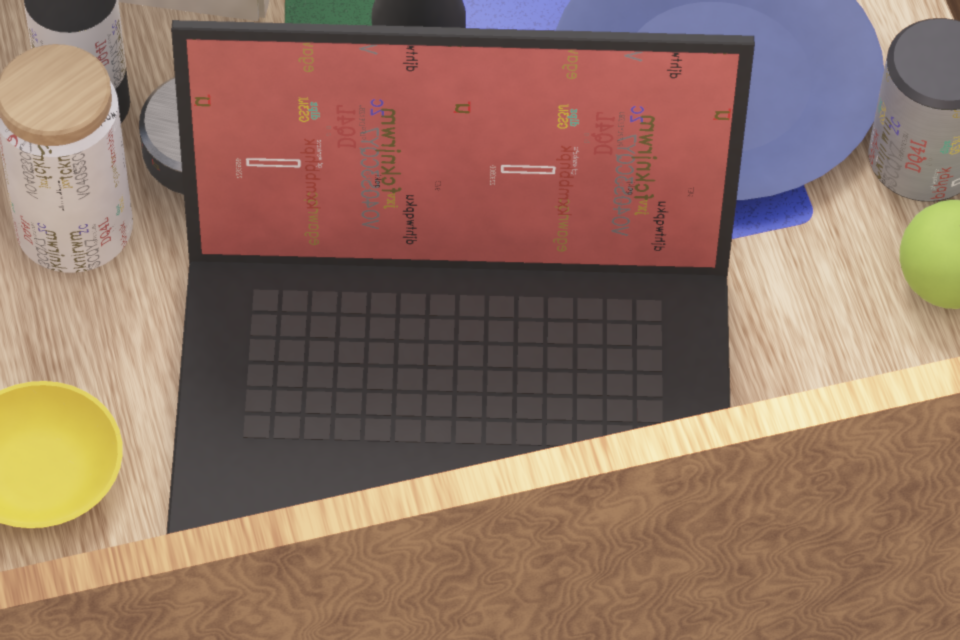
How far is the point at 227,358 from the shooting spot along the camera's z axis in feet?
6.81

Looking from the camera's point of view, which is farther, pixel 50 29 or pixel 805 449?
pixel 50 29

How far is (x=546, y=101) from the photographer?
1.99 metres

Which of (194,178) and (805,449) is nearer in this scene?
(805,449)

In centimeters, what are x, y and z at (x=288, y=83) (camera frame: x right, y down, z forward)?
(-11.7, -14.4, 198.7)

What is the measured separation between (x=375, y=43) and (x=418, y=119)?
7.0 cm

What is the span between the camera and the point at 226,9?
2.23 metres

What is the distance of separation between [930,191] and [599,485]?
2.015 ft

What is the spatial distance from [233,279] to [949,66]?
480mm

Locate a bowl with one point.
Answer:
(54, 453)

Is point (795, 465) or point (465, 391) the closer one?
point (795, 465)

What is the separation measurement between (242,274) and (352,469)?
16.3cm

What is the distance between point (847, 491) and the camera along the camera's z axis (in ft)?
5.53

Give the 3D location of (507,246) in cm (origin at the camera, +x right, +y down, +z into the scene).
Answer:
(1.8, -4.7, 209.9)

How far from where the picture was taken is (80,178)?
2.04 m

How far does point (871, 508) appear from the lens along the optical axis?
5.609 feet

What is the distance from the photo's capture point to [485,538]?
63.97 inches

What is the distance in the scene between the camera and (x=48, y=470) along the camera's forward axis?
203.9 centimetres
